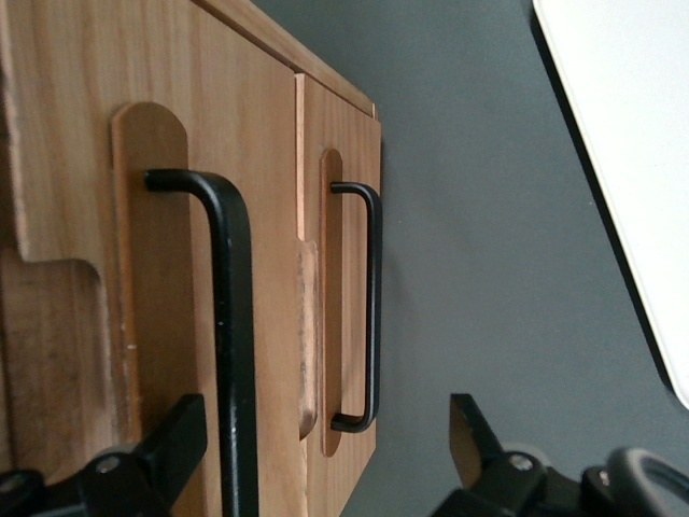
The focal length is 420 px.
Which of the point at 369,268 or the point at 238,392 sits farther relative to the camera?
the point at 369,268

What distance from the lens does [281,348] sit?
0.23 metres

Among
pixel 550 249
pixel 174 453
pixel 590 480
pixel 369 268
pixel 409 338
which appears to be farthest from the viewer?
pixel 409 338

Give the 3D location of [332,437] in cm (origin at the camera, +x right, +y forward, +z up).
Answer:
(-1.2, 29.3, -12.7)

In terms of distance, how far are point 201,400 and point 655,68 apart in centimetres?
37.3

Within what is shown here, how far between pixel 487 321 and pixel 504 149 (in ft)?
0.50

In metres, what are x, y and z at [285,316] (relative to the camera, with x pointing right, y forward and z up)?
(-0.036, 0.237, -0.033)

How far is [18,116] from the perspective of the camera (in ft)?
0.33

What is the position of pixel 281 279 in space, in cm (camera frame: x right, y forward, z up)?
(-3.8, 23.0, -1.1)

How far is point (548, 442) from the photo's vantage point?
367 millimetres

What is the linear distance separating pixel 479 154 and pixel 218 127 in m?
0.25

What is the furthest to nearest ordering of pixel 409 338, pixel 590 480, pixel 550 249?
pixel 409 338 > pixel 550 249 > pixel 590 480

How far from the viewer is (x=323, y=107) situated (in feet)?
0.86

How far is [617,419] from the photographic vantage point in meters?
0.34

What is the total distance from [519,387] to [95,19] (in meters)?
0.39

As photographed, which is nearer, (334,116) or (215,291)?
(215,291)

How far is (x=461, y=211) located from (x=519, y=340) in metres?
0.12

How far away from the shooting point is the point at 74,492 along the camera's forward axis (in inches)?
3.67

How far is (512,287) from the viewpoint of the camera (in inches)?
14.24

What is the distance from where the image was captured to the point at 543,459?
37.0 centimetres

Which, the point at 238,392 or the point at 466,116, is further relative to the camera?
the point at 466,116

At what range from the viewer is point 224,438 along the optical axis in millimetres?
134
